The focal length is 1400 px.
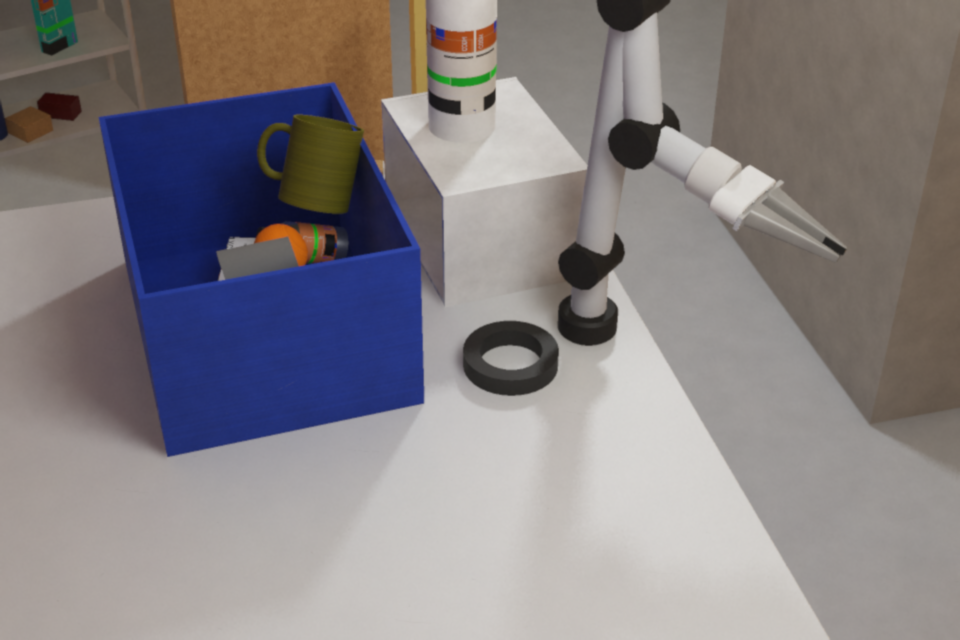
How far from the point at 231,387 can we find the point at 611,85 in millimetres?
530

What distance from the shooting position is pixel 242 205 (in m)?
1.866

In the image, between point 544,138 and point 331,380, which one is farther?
point 544,138

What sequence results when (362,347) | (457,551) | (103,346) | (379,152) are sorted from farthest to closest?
(379,152) → (103,346) → (362,347) → (457,551)

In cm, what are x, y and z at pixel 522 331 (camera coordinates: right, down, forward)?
(5.2, 1.4, 171.1)

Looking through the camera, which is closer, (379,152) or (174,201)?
(174,201)

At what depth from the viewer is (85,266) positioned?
1861mm

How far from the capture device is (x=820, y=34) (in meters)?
2.686

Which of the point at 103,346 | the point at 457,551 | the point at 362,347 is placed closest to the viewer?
the point at 457,551

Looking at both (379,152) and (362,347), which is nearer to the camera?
(362,347)

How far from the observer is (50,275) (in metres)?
1.844

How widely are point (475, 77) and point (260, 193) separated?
0.339 metres

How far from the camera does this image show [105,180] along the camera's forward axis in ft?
11.341

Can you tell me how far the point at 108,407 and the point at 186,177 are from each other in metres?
0.344

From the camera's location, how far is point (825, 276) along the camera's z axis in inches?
111.17

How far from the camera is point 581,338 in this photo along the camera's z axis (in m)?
1.717

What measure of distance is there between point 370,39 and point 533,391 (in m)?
1.741

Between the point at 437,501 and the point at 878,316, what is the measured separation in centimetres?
139.1

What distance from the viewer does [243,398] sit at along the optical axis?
155.1 centimetres

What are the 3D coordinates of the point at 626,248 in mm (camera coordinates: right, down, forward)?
(338, -165, 3225)

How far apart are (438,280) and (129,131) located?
1.422ft

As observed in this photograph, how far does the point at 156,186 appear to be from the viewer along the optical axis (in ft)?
5.935

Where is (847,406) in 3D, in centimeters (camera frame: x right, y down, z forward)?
(73.1, 17.2, 278.3)
